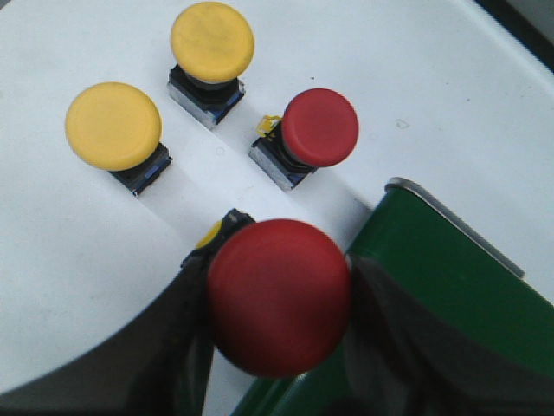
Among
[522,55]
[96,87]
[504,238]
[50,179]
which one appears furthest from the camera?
[522,55]

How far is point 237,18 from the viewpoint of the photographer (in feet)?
0.66

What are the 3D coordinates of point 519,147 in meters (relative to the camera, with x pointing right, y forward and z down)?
(0.178, 0.316, -0.031)

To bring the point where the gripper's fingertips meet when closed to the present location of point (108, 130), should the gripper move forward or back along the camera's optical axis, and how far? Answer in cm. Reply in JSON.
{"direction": "forward", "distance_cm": 6.4}

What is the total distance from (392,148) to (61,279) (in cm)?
22.0

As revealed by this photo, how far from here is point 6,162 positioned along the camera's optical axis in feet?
0.78

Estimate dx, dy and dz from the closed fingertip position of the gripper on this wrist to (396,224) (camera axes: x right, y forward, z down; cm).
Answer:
(5.9, 9.4, -1.7)

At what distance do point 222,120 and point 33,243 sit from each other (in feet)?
0.42

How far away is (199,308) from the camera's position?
0.10 metres

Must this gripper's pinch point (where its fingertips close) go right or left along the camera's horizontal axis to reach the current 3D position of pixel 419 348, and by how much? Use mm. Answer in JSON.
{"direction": "right", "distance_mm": 23}

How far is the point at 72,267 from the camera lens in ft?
0.78

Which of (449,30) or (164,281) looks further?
(449,30)

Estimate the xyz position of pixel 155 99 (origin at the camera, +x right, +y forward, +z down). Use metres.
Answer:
(-0.075, 0.263, -0.056)

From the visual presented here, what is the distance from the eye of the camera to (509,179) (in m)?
0.31

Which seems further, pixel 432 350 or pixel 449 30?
pixel 449 30

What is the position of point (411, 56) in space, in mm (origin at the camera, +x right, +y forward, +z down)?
(96, 307, -95)

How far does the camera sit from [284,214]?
271 millimetres

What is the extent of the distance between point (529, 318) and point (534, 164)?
144 mm

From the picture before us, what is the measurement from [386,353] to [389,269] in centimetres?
12.7

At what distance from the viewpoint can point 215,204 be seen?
0.26 meters

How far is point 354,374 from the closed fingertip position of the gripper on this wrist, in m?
0.03

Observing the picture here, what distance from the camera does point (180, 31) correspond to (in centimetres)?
19.4

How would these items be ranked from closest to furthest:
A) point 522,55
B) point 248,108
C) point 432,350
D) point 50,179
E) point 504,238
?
point 432,350
point 50,179
point 248,108
point 504,238
point 522,55

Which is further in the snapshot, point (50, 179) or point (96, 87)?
point (50, 179)

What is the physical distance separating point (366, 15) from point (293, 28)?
56mm

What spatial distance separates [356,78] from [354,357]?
22.4 centimetres

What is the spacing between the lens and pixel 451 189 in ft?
0.98
